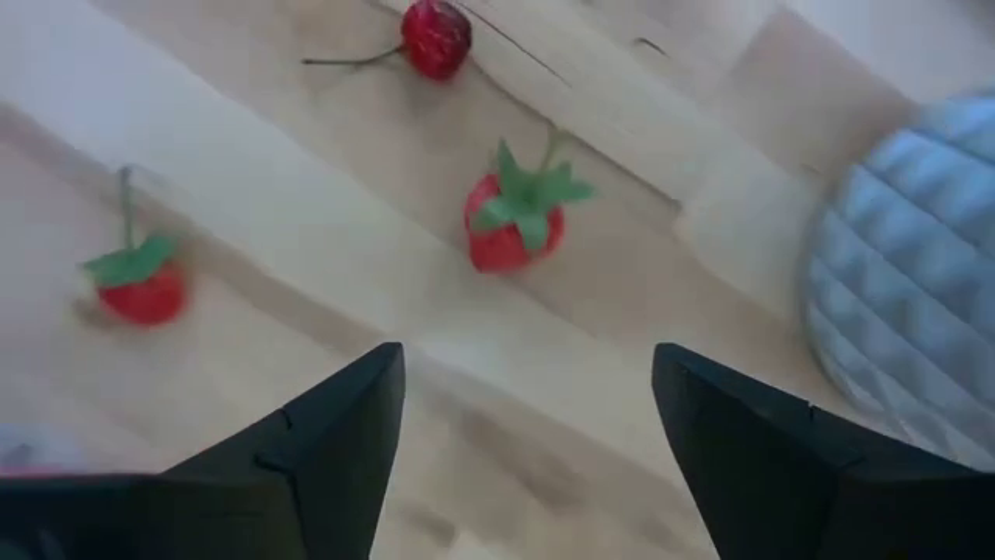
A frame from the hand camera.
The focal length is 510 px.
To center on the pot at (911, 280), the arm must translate right.
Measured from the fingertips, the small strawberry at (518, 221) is 2 inches away.
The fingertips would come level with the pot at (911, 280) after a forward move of 1 inch.
